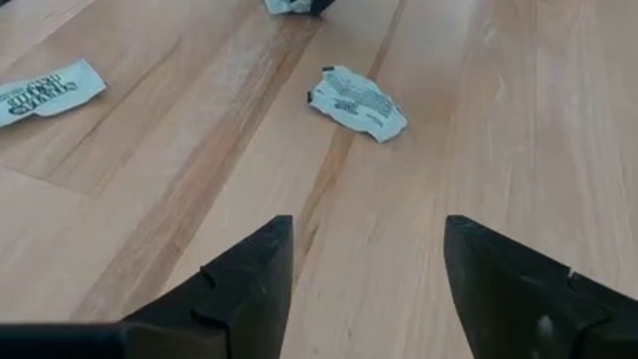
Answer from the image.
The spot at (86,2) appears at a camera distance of 11 inches.
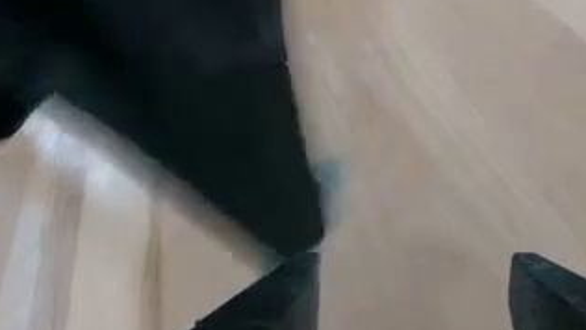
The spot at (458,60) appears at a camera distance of 10 inches.
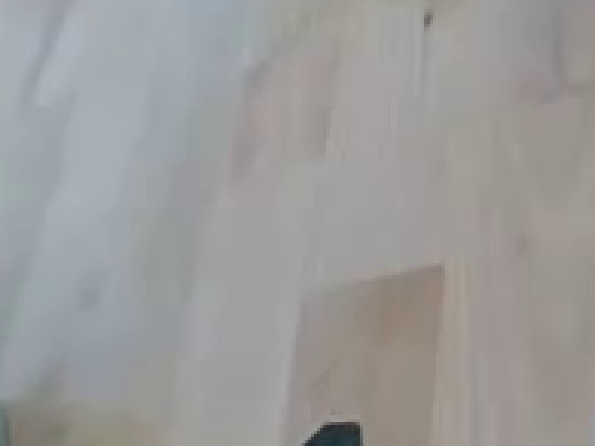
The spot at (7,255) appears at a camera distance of 16 inches.
